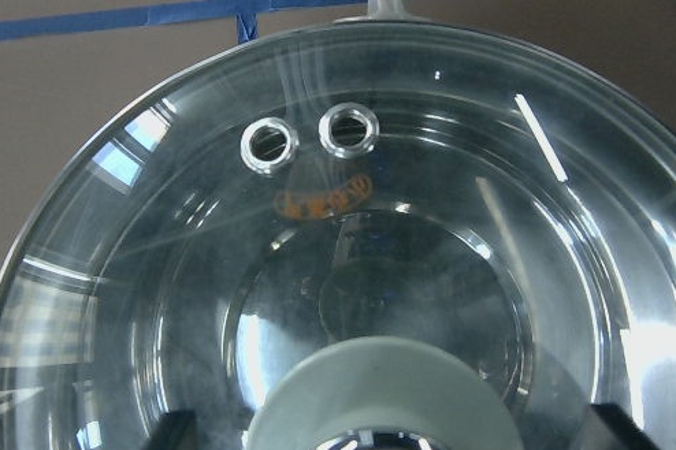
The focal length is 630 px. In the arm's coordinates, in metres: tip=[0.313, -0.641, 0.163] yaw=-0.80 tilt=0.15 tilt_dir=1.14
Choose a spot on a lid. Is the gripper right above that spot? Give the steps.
Lid: pixel (561, 253)
Where the gripper would land: (386, 419)
Error right in the picture ~ 0.069 m
Error up in the picture ~ 0.036 m
Picture right, in the arm's axes = (cos(yaw), sin(yaw)) = (cos(-0.80), sin(-0.80)) = (0.697, -0.717)
Picture up, in the arm's axes = (-sin(yaw), cos(yaw)) = (0.717, 0.697)
Move = error right * picture right + error up * picture up = 0.069 * (0.697, -0.717) + 0.036 * (0.717, 0.697) = (0.074, -0.024) m
Target = tip + move = (0.313, -0.641) + (0.074, -0.024) = (0.387, -0.665) m
Distance to move = sqrt(0.074**2 + (-0.024)**2) = 0.078 m
Lined up (within 0.02 m)? 0.078 >= 0.02, so no
